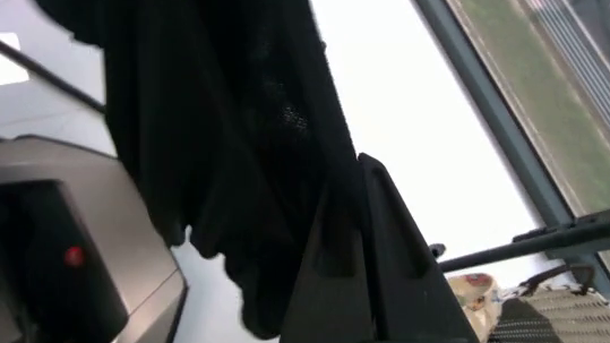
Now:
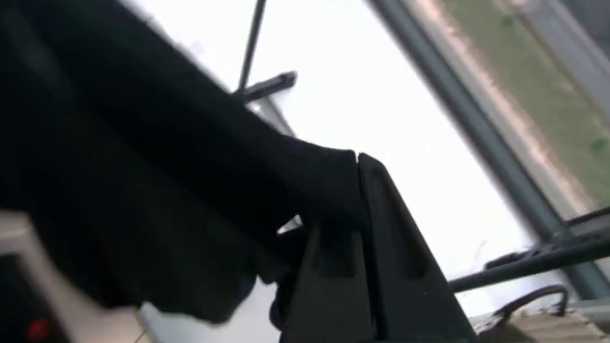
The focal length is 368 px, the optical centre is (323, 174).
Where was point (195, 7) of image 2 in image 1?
out of view
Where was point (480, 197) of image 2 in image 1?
[496, 185]
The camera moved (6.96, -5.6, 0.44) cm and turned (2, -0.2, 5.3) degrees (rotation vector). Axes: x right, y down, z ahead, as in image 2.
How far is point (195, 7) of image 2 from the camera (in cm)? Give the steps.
In image 1: out of view, so can't triangulate
Depth: about 121.9 cm
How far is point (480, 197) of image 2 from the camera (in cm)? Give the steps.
In image 1: (496, 185)
Lens distortion: small
Without the rotation = (496, 185) rotated by (-2, 0.2, -5.3) degrees = (499, 182)
Disparity in x = 499 - 480 = 19 px
Pixels from centre = 499 - 323 = 176 px
Depth = (focal length * move right - pixels from centre * move ahead) / disparity = (368 * 6.96 - 176 * 0.44) / 19 = (2561.28 - 77.44) / 19 = 2483.84 / 19 = 130.7 cm
